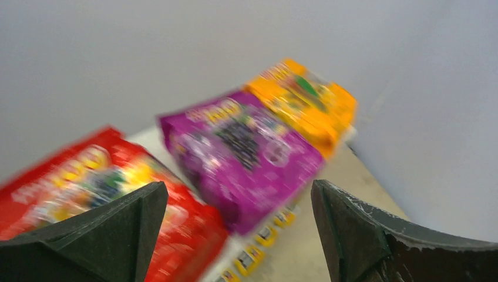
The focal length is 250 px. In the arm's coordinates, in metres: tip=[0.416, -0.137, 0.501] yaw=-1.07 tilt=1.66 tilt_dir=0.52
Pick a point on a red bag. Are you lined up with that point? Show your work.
Red bag: pixel (192, 233)
Going straight down, the gripper lands at: (211, 274)
Offset right in the image ≈ -0.023 m
Offset up in the image ≈ 0.012 m
Image right, in the arm's axes = (cos(yaw), sin(yaw)) = (cos(-1.07), sin(-1.07)) = (0.480, -0.877)
Image up, in the arm's axes = (-sin(yaw), cos(yaw)) = (0.877, 0.480)
Move = offset right × image right + offset up × image up = -0.023 × (0.480, -0.877) + 0.012 × (0.877, 0.480) = (-0.001, 0.026) m
Target = tip + move = (0.416, -0.137) + (-0.001, 0.026) = (0.415, -0.111) m
Distance to move = √((-0.001)² + 0.026²) = 0.026 m
Lined up (within 0.02 m)? 0.026 ≥ 0.02, so no
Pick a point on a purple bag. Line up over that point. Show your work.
Purple bag: pixel (248, 161)
Going straight down, the gripper lands at: (211, 274)
Offset right in the image ≈ 0.022 m
Offset up in the image ≈ 0.099 m
Image right, in the arm's axes = (cos(yaw), sin(yaw)) = (cos(-1.07), sin(-1.07)) = (0.480, -0.877)
Image up, in the arm's axes = (-sin(yaw), cos(yaw)) = (0.877, 0.480)
Move = offset right × image right + offset up × image up = 0.022 × (0.480, -0.877) + 0.099 × (0.877, 0.480) = (0.097, 0.028) m
Target = tip + move = (0.416, -0.137) + (0.097, 0.028) = (0.513, -0.109) m
Distance to move = √(0.097² + 0.028²) = 0.101 m
Lined up to begin with (within 0.02 m)? 0.101 ≥ 0.02, so no
